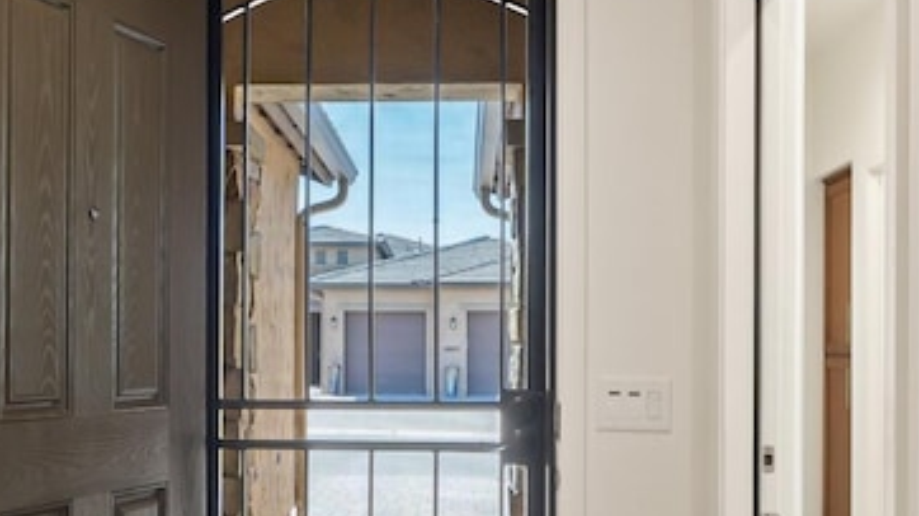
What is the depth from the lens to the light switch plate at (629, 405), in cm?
293.2
